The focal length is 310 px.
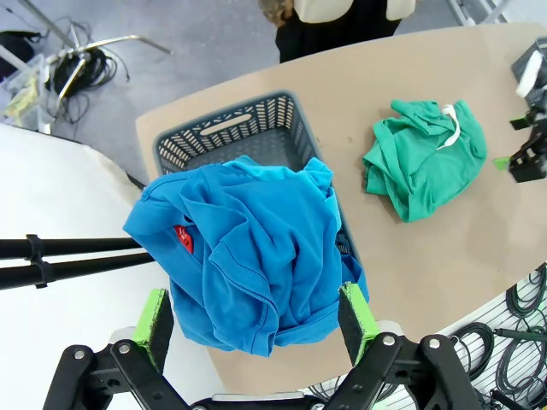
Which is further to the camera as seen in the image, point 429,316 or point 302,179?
point 429,316

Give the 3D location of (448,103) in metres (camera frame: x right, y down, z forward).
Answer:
(0.368, -0.218, 0.532)

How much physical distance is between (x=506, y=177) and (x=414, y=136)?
272 millimetres

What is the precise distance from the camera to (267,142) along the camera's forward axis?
1.767 ft

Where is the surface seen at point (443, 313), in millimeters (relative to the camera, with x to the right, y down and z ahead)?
(337, 198, 508)

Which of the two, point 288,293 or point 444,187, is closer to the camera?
point 288,293

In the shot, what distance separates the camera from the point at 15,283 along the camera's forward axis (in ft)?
0.865

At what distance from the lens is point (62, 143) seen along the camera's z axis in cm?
125.3

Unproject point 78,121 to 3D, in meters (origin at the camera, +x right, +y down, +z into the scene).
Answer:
(-1.096, -0.515, 1.515)

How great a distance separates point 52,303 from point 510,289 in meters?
1.107

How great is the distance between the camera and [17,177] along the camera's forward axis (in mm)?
751

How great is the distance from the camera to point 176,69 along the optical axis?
148.4cm

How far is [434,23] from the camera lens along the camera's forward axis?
142.0 centimetres

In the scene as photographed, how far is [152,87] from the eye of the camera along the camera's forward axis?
1492 millimetres

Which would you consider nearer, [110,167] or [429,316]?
[429,316]

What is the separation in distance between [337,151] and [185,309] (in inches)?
14.39

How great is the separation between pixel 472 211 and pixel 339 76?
0.369 metres

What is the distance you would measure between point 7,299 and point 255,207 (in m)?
0.523

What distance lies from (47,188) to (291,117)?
87.9cm

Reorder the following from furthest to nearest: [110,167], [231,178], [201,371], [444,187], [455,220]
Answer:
[110,167]
[201,371]
[455,220]
[444,187]
[231,178]

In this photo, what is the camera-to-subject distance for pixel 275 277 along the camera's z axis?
0.317 metres

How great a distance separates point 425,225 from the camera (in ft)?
1.708

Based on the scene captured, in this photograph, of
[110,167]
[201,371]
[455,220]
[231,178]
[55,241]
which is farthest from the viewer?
[110,167]
